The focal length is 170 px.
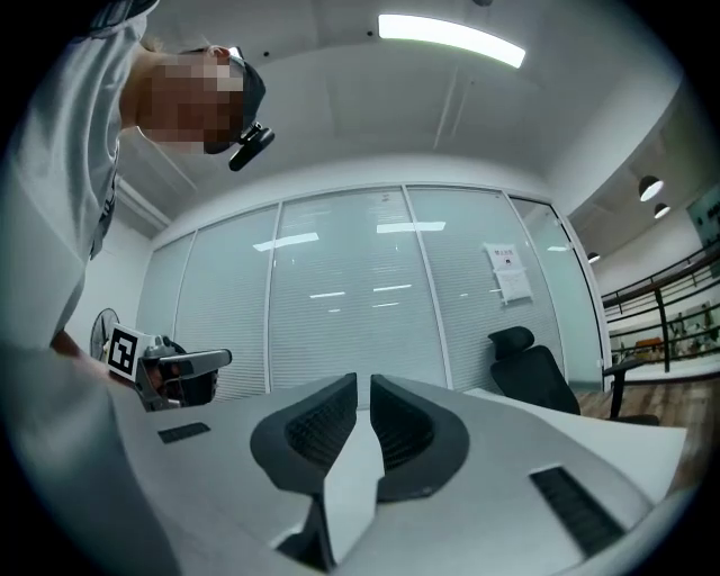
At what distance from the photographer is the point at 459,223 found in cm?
125.0

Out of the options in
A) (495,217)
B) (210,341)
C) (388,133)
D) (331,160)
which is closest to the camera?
(210,341)

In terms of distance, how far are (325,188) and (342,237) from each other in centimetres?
60.2

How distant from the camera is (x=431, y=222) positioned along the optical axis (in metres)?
1.259

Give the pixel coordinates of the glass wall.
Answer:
(361, 294)

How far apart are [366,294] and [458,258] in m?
0.740

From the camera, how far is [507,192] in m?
1.365

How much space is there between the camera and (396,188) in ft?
4.533

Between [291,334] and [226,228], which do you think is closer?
[291,334]

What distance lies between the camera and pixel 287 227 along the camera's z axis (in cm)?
130.4

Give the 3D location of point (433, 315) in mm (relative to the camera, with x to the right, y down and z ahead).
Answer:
(462, 168, 1039)

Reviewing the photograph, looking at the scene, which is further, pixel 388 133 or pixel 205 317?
pixel 388 133

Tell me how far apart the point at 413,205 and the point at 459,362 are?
1.250 meters

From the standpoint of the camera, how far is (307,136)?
176.8 centimetres

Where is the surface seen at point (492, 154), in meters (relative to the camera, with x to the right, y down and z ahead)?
(1.776, -1.841, 1.604)

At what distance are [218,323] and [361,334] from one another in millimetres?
1113

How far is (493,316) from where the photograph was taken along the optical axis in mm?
1015

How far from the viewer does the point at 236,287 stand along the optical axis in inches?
45.78
